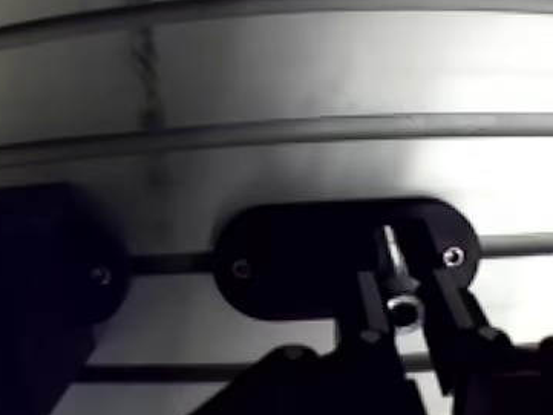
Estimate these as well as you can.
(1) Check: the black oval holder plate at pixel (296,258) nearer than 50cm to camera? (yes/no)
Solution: Yes.
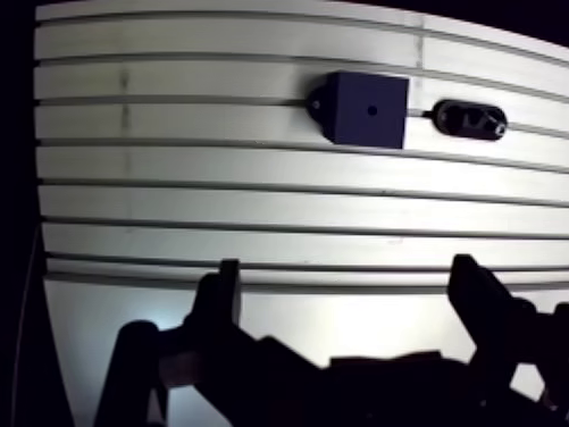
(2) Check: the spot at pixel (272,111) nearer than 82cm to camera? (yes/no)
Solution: Yes.
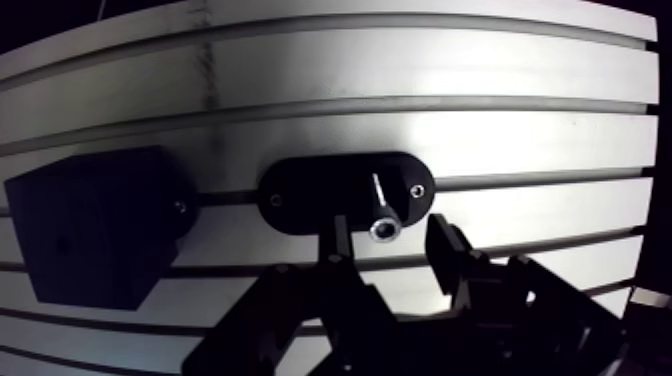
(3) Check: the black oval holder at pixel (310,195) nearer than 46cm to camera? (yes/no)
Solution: Yes.
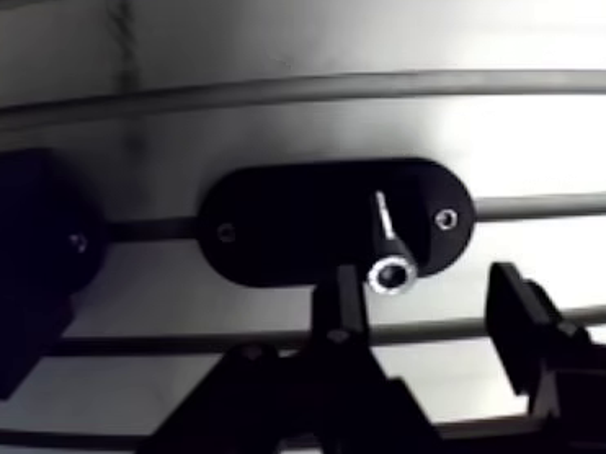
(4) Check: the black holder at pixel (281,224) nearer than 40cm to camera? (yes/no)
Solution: Yes.
